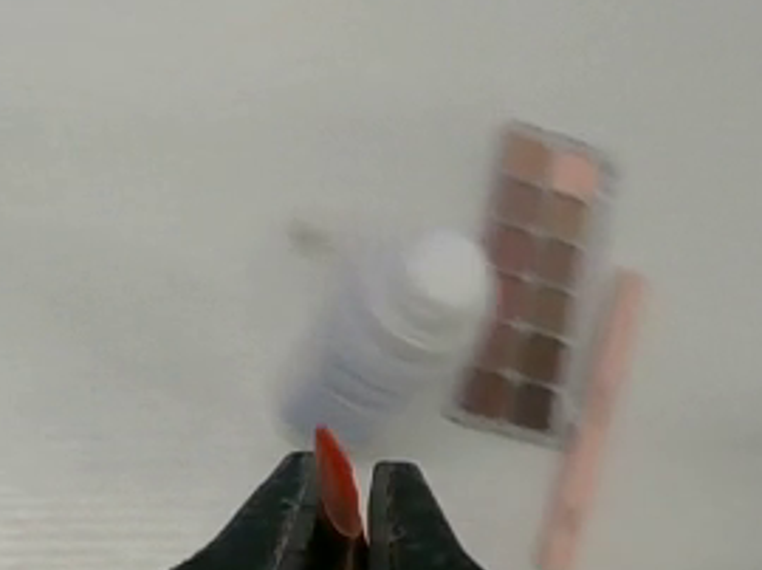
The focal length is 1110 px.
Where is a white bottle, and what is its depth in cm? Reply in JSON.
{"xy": [410, 308], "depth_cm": 27.6}
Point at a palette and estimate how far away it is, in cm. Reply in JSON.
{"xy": [554, 182], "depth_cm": 46.4}
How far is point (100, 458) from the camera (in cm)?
39.0
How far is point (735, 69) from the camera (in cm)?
50.9
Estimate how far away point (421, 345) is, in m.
0.286
